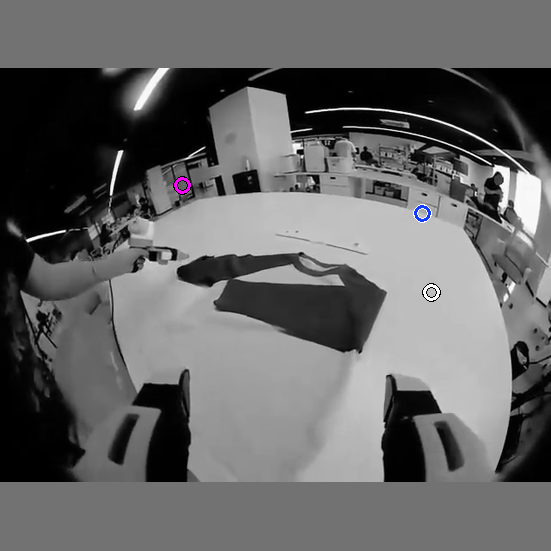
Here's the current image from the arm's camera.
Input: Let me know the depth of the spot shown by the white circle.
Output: 30.3 cm
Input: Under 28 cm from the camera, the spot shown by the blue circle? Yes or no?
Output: No
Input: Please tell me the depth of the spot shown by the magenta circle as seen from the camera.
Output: 472.3 cm
